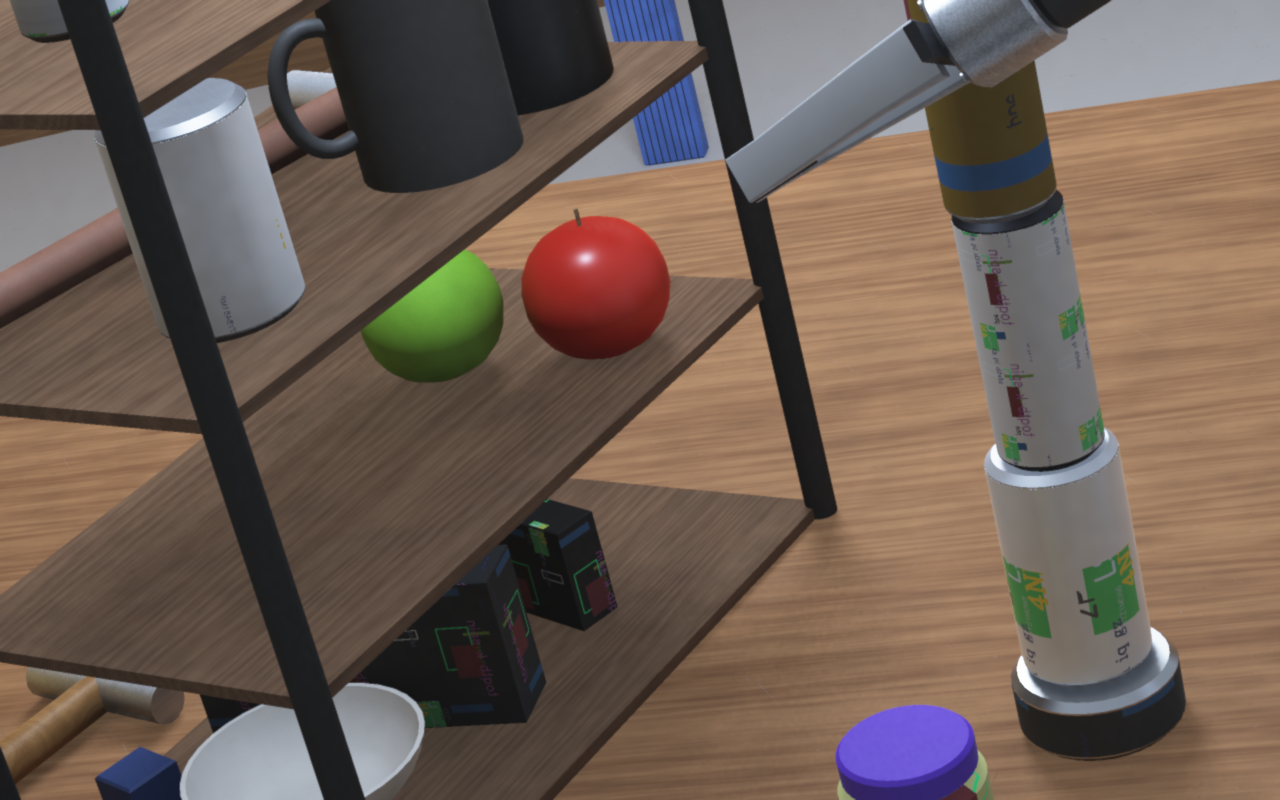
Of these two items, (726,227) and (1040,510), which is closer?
(1040,510)

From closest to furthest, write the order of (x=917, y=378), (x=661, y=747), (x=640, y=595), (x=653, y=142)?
(x=661, y=747), (x=640, y=595), (x=917, y=378), (x=653, y=142)

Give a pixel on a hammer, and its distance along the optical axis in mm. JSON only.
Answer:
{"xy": [79, 713], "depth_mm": 1657}

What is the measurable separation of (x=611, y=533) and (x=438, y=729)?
21.2 centimetres

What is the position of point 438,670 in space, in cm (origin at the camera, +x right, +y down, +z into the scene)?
(-11.1, 14.9, 154.9)

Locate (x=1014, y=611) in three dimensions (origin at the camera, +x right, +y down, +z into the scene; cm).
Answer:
(18.8, 10.6, 141.4)

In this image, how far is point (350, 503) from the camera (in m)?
1.502

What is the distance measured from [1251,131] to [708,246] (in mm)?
410

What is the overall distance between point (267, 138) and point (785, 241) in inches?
25.28

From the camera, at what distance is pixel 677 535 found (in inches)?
67.13

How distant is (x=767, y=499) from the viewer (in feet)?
5.642

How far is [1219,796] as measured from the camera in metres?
1.360

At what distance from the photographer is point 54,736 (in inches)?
64.66

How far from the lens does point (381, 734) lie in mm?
1547

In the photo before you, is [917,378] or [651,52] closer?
[651,52]

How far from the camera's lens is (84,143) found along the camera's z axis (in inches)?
198.69

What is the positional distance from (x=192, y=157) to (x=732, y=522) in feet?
1.692

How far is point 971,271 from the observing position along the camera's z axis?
1.321 meters
